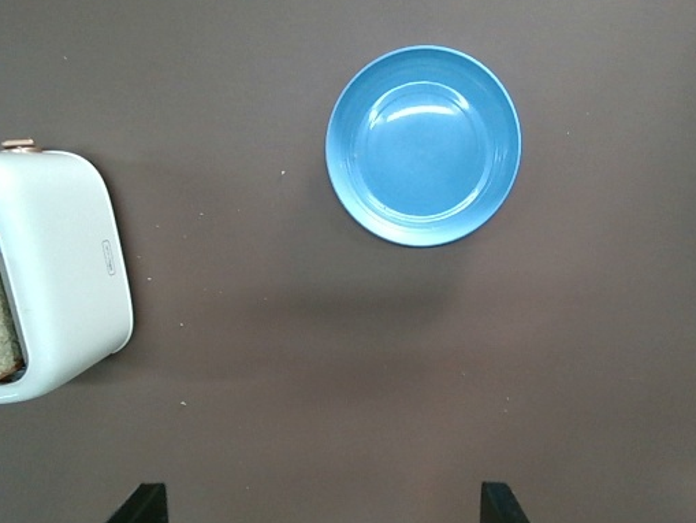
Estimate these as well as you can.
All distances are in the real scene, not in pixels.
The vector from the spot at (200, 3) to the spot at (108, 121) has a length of 6.2 in.
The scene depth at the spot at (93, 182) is 22.4 in.
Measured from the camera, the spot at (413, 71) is 21.4 in away.
